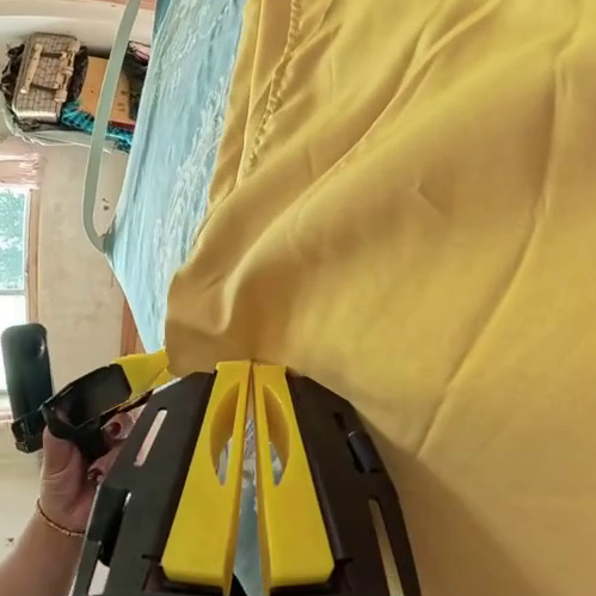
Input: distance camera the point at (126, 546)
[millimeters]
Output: Seen from the camera, the point at (126, 546) lies at a depth of 48 millimeters.
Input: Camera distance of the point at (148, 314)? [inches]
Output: The point at (148, 314) is at a depth of 18.7 inches.
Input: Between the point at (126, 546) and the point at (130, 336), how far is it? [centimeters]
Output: The distance from the point at (130, 336) to the point at (126, 546) is 342.2 centimeters.
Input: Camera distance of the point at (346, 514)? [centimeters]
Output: The camera is separated from the point at (346, 514) by 6.3 centimeters.
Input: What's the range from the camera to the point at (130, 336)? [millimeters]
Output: Looking through the camera, the point at (130, 336) is about 3050 millimeters away.
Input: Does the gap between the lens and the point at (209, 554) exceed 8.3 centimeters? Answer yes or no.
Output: No
